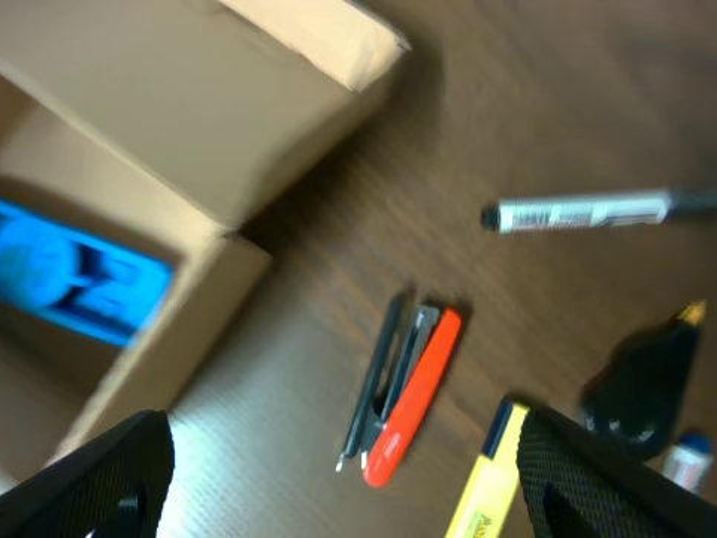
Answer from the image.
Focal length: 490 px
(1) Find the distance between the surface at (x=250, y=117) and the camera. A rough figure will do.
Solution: around 23 cm
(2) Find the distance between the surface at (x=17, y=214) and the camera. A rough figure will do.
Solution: around 28 cm
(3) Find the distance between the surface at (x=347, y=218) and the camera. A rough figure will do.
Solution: around 29 cm
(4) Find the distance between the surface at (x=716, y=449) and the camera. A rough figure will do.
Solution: around 28 cm
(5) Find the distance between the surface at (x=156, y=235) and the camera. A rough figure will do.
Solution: around 29 cm
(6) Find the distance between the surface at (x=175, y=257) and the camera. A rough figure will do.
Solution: around 29 cm
